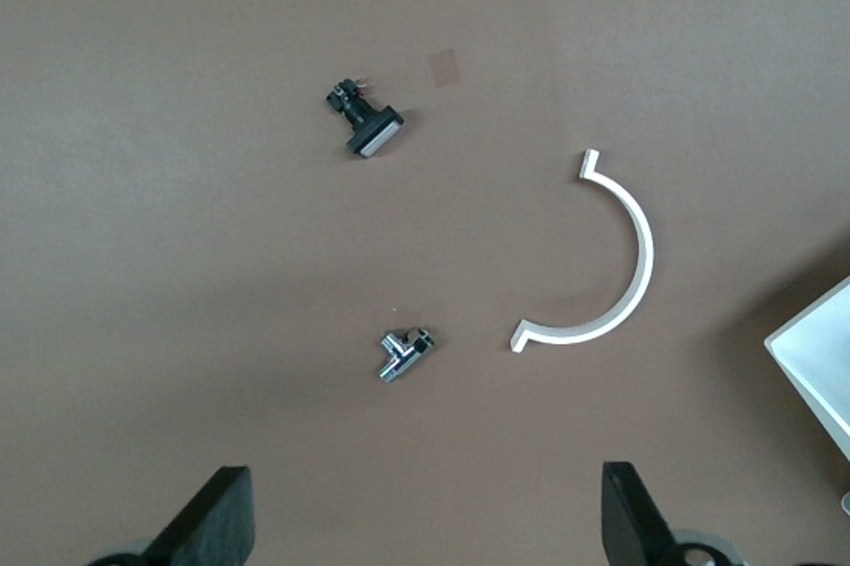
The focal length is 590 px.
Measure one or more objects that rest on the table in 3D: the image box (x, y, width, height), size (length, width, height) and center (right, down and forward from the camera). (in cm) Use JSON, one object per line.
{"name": "metal tee fitting", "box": [379, 327, 55, 55], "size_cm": [6.0, 3.4, 1.8], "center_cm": [-2.3, 6.2, 56.3]}

